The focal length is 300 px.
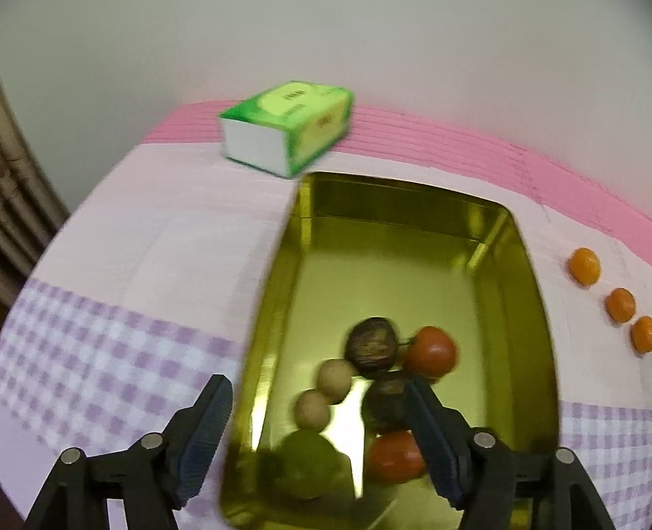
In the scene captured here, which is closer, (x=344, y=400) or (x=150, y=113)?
(x=344, y=400)

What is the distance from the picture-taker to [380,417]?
14.3 cm

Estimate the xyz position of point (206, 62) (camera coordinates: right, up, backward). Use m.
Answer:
(-0.191, 0.344, -0.396)

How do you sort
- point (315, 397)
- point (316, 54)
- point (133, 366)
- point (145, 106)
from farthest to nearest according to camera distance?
point (145, 106), point (316, 54), point (133, 366), point (315, 397)

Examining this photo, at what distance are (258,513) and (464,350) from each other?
169 mm

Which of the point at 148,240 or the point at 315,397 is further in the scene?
the point at 148,240

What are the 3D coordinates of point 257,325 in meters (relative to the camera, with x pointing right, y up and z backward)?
(-0.035, -0.031, -0.152)

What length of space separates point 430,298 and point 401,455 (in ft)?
0.395

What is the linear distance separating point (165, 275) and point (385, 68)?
394 mm

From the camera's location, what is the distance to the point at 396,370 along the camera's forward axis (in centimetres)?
17.3

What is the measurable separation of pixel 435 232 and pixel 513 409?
16.0 cm

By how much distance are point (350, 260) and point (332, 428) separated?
125 millimetres

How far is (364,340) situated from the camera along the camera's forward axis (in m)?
0.174

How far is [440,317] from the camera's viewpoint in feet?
0.679

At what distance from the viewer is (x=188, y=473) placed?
0.060 metres

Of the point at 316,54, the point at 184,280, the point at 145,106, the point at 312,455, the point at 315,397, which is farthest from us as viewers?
the point at 145,106

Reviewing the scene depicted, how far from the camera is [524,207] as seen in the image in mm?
299

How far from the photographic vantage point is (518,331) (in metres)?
0.185

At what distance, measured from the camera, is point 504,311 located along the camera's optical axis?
209mm

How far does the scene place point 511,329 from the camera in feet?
0.643

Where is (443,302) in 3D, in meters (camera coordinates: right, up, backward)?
(0.088, -0.027, -0.215)

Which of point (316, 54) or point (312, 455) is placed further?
point (316, 54)

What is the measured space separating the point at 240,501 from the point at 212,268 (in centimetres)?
16.9
